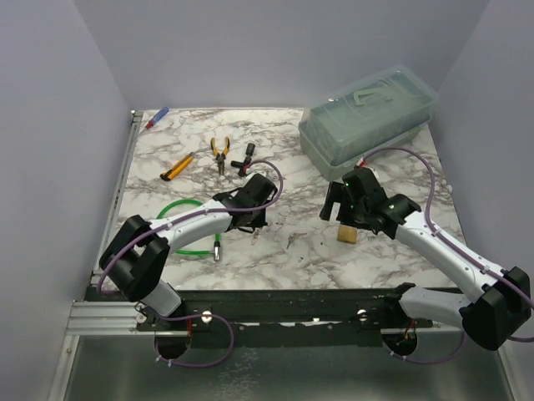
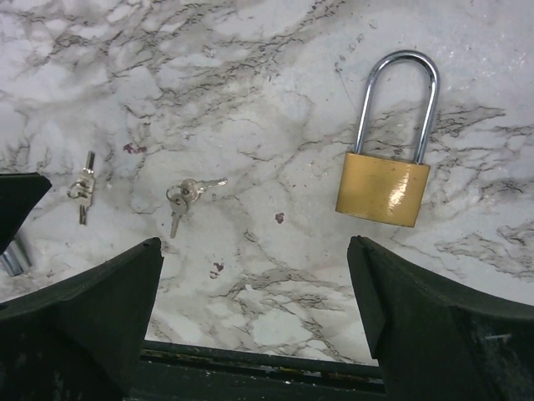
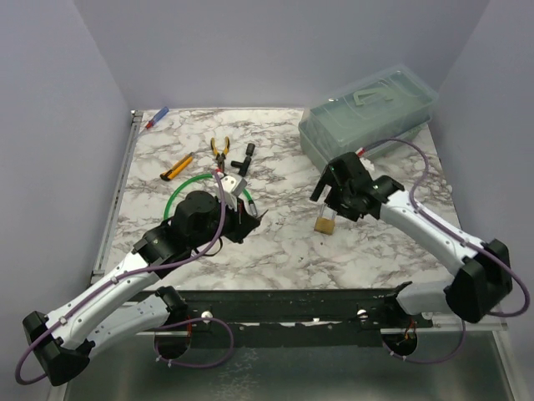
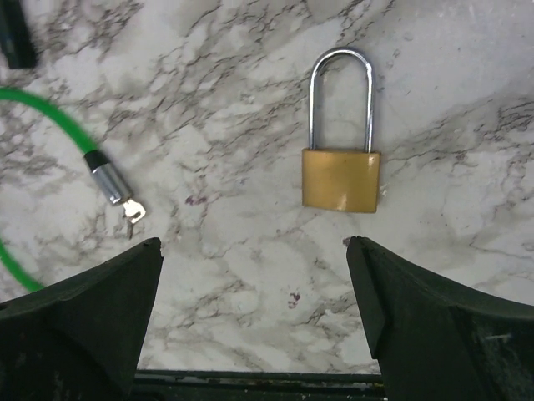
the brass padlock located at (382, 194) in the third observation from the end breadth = 2 inches.
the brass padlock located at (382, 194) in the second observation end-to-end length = 5 inches.
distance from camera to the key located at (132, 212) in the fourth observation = 13 inches.
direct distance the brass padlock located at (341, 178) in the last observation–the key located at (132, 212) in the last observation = 9 inches.
